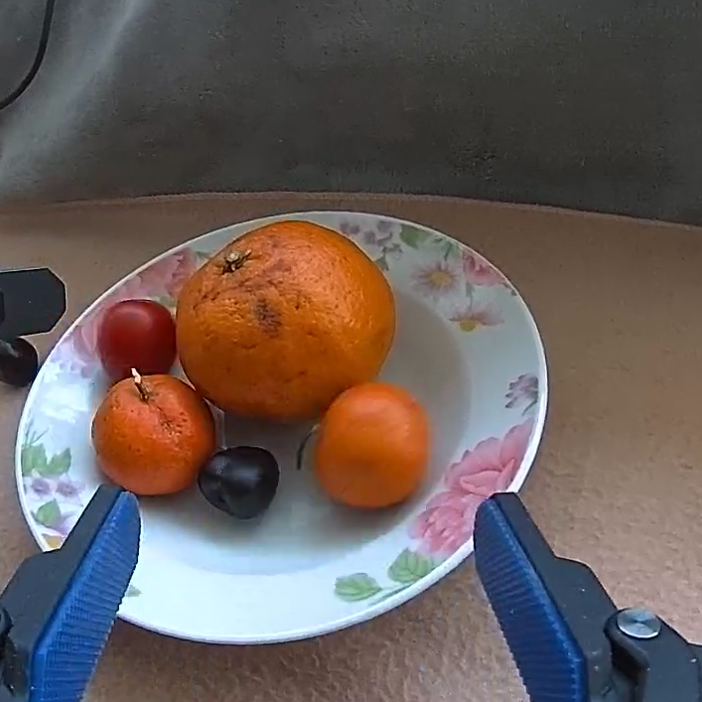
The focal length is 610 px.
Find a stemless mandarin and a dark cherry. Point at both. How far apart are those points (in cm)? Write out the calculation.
Stemless mandarin: pixel (370, 445), depth ≈ 16.3 cm
Dark cherry: pixel (238, 480), depth ≈ 18.1 cm
Gap across the image ≈ 4.0 cm
Depth gap = 18.1 - 16.3 = 1.8 cm
Distance = √(gap across the image² + depth gap²) = √(4.0² + 1.8²) = 4.4 cm
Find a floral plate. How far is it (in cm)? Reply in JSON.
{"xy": [496, 399], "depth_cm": 17.9}
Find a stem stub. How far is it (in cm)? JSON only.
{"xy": [138, 382], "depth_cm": 18.9}
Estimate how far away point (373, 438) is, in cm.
16.4
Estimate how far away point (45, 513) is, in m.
0.173
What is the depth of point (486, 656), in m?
0.144
